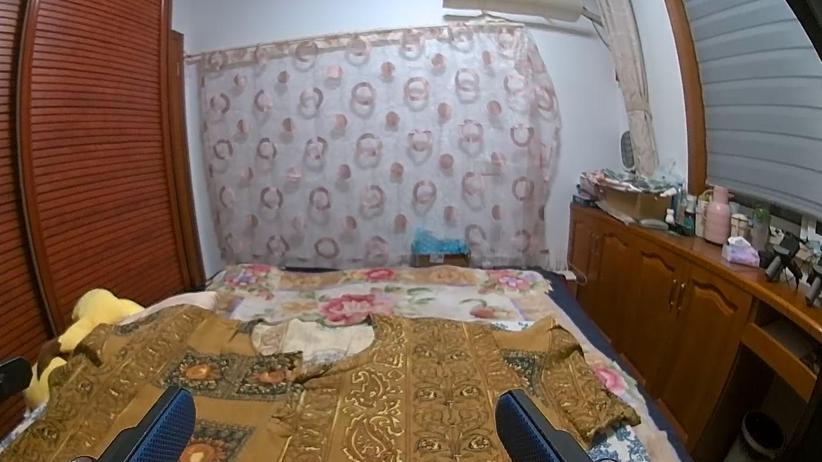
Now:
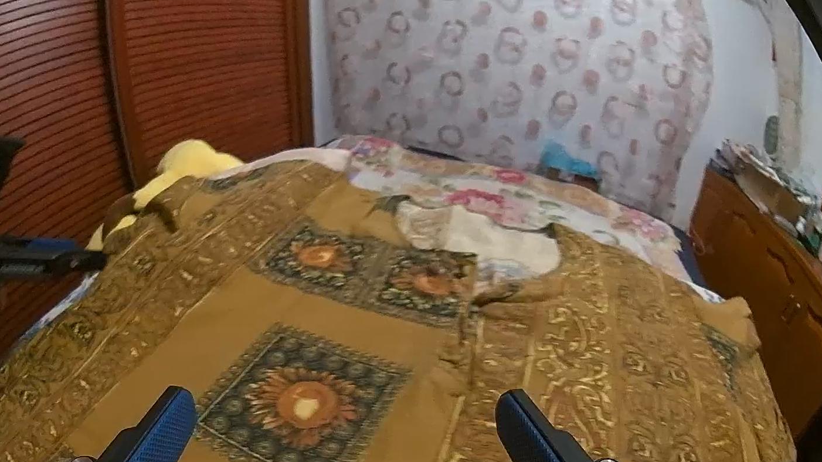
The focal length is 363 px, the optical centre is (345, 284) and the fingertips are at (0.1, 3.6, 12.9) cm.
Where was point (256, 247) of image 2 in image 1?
[157, 370]
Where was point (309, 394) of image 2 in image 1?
[198, 450]
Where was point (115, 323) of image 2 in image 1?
[71, 427]
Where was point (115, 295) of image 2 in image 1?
[69, 408]
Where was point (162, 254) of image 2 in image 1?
[96, 380]
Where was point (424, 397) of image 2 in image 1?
[263, 439]
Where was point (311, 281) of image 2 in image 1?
[195, 388]
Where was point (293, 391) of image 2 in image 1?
[188, 450]
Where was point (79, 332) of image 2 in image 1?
[48, 434]
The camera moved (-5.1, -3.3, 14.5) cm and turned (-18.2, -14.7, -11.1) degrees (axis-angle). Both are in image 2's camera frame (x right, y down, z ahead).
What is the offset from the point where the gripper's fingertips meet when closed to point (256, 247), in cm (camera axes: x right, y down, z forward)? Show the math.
Match in image 1: (157, 370)
Lens distortion: too large to triangulate
Depth by eye ≈ 30.0 cm
Right of the camera ≈ -7.5 cm
Down from the camera ≈ -3.2 cm
Offset = (right, down, depth) - fingertips = (-7.5, -3.2, 30.0) - (0.1, 3.6, 12.9) = (-7.6, -6.8, 17.1) cm
Would closing now pinch that exact spot? no
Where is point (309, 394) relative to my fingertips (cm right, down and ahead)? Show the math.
Match in image 1: (198, 450)
Lens distortion: too large to triangulate
Depth by eye ≈ 20.0 cm
Right of the camera ≈ -2.1 cm
Down from the camera ≈ 6.3 cm
Offset = (right, down, depth) - fingertips = (-2.1, 6.3, 20.0) - (0.1, 3.6, 12.9) = (-2.2, 2.7, 7.1) cm
Would closing now pinch that exact spot? no
